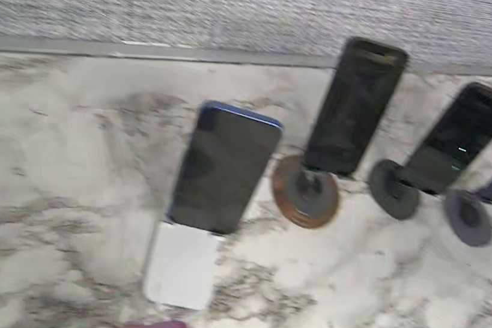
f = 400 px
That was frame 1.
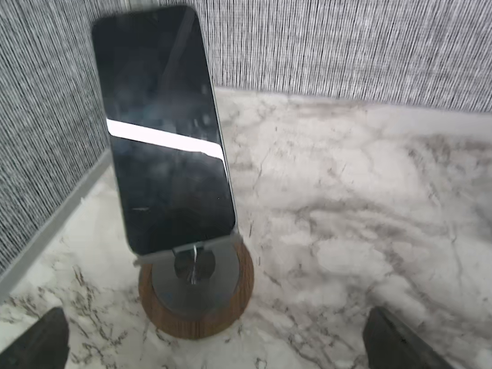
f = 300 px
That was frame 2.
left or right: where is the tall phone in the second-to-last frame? Right
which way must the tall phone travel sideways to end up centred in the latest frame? Right
